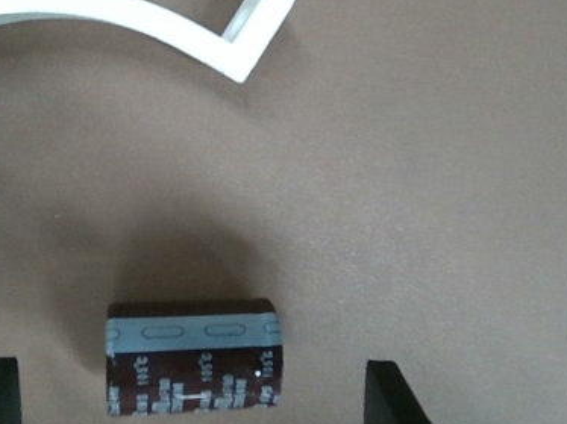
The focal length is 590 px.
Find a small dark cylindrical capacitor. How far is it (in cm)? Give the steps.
Position in the image: (191, 358)
Edges: (106, 361), (282, 354)
Span in pixels = √((282 - 106)² + (361 - 354)²) = 176 px
True span ≈ 4.3 cm
Distance = focal length · true span / span in pixels = 590 · 4.3 / 176 = 14.4 cm
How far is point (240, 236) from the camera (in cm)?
16.9
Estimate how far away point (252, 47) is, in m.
0.134
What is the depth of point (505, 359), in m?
0.190
